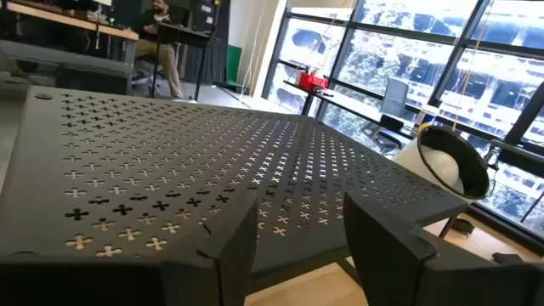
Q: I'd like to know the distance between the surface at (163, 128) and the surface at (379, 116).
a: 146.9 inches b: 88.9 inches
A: b: 88.9 inches
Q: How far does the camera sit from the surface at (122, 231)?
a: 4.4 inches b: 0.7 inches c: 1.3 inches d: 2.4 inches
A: a: 4.4 inches
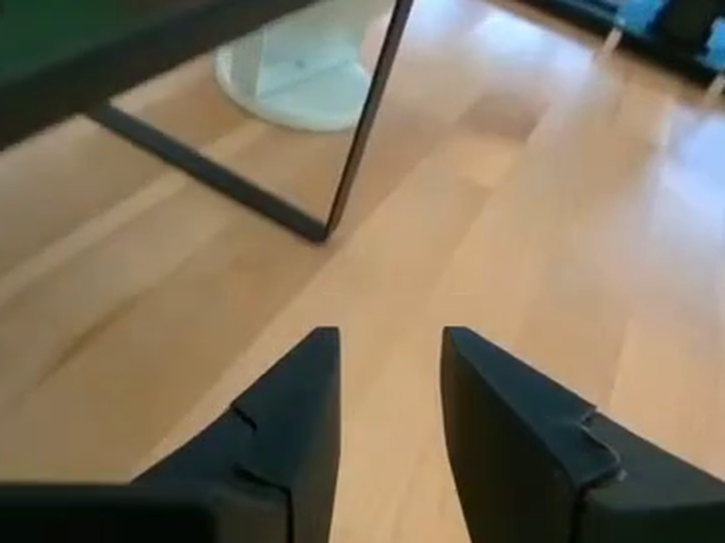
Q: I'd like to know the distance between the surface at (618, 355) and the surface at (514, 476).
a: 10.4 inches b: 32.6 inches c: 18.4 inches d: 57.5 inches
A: a: 10.4 inches
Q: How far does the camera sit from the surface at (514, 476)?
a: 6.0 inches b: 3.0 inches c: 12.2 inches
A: b: 3.0 inches
